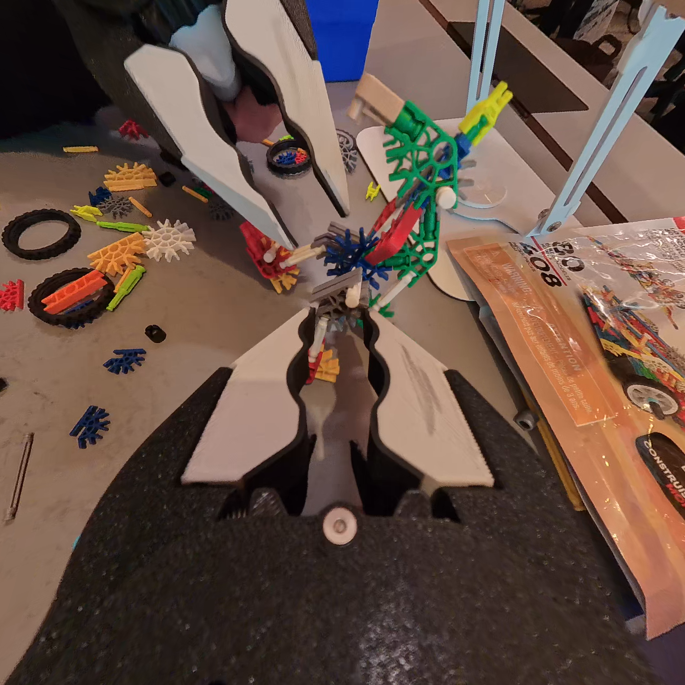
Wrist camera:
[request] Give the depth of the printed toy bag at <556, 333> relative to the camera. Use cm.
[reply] 19.2 centimetres
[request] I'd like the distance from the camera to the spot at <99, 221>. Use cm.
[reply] 21.6 centimetres
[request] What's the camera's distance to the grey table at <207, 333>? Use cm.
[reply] 19.1 centimetres
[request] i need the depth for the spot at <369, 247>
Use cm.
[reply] 13.9 centimetres
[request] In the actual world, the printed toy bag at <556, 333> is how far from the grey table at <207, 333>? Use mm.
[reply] 233 millimetres
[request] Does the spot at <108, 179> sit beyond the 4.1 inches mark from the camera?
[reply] yes
